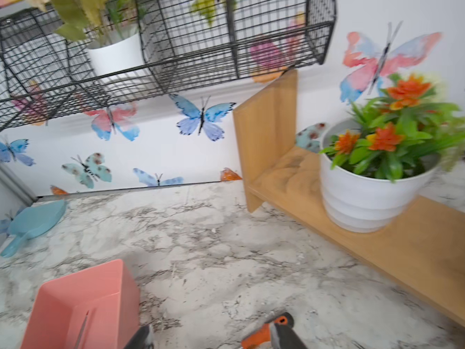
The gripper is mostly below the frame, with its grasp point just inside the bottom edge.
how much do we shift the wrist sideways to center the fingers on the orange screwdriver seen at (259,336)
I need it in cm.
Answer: Right by 7.5 centimeters
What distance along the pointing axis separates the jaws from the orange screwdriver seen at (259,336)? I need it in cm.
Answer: 16.4 centimeters
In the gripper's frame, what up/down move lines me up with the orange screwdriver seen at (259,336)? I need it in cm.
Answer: Down by 21.9 centimeters
